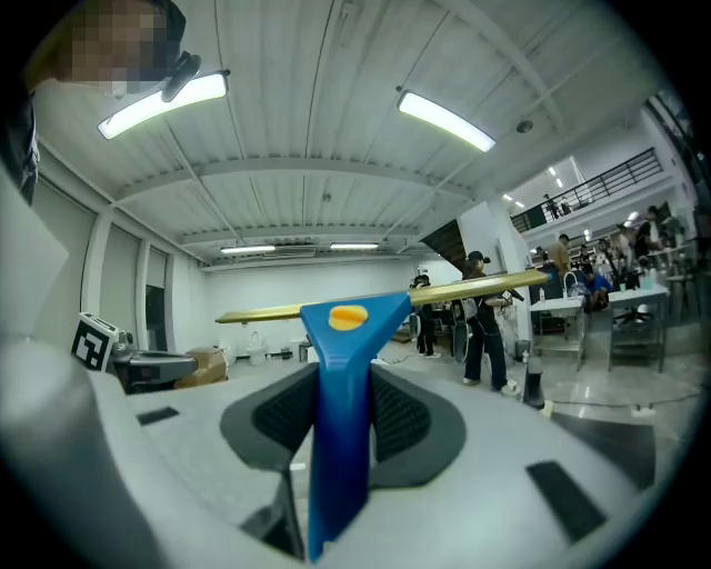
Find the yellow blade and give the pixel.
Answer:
(446, 292)

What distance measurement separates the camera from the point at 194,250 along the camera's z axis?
3.007 m

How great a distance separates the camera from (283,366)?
3304 millimetres

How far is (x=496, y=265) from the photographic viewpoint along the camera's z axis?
298.6 centimetres

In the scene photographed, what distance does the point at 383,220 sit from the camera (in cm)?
342.5

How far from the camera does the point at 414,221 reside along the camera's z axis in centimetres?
357.9

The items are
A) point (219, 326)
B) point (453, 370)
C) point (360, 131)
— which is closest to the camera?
point (360, 131)

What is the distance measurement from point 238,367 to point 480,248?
5.971 meters

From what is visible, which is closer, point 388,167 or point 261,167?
point 261,167

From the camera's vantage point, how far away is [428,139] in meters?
1.472

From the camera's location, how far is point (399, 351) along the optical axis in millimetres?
3497

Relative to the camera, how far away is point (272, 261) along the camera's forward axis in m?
3.985

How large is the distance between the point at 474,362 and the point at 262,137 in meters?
3.395

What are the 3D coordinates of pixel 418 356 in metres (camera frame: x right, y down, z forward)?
(1.398, 1.418, 2.988)

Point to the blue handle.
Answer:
[337, 423]

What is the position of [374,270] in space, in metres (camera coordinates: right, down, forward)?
(0.879, -0.416, 5.189)

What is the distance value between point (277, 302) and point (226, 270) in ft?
5.619

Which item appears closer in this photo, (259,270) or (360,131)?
(360,131)

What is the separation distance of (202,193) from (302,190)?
1.458 meters
